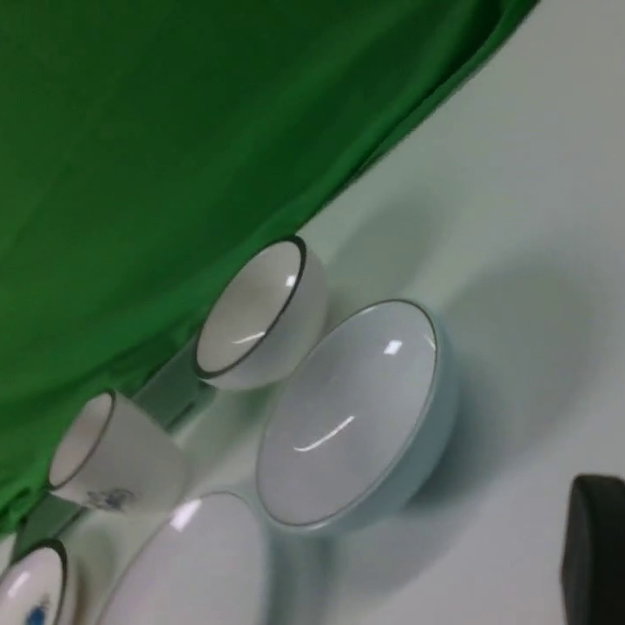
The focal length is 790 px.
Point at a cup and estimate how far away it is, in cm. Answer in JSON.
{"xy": [117, 465], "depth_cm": 51.3}
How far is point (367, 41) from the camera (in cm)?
60.7
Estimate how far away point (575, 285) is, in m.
0.381
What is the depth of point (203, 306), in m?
0.702
